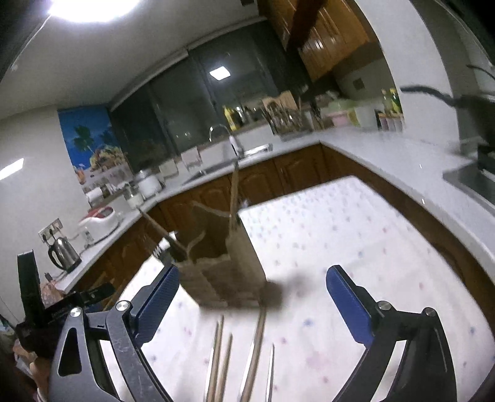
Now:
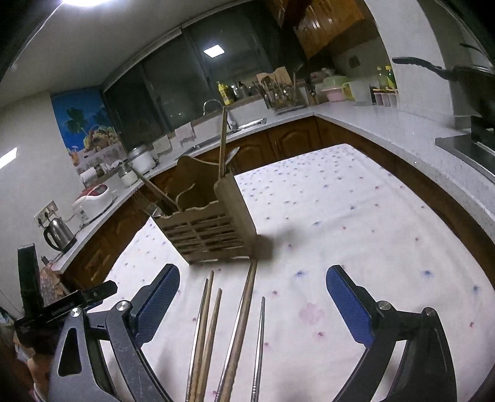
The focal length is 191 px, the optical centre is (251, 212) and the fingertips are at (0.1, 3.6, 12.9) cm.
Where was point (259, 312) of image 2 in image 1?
[268, 358]
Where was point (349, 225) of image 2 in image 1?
[356, 273]
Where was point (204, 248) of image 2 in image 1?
[214, 293]
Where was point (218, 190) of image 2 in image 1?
[230, 247]
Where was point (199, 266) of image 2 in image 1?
[209, 308]
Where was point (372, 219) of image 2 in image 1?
[379, 265]
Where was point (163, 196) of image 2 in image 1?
[173, 242]
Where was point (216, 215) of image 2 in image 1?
[227, 268]
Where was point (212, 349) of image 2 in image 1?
[224, 390]
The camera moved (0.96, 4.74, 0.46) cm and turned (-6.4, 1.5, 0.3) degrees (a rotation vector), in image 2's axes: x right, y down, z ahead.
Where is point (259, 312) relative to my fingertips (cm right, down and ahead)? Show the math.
Same point in image 1: (268, 358)
Lens distortion: too large to triangulate
Estimated depth: about 21.9 cm
Right of the camera: about 1.0 cm
Down from the camera: about 12.8 cm
From the fingertips = (right, down, depth) - fingertips = (1.0, 12.8, 21.9) - (0.1, 3.6, 12.9) = (0.9, 9.2, 9.0) cm
Is that point where the fingertips would close? no
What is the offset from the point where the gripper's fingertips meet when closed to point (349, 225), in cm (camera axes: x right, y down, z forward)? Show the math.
Same point in image 1: (356, 273)
Lens distortion: too large to triangulate
Estimated depth: about 27.8 cm
Right of the camera: about 15.6 cm
Down from the camera: about 2.2 cm
From the fingertips = (right, down, depth) - fingertips = (15.6, 2.2, 27.8) - (0.1, 3.6, 12.9) = (15.5, -1.4, 14.9) cm
Is that point where the fingertips would close? no
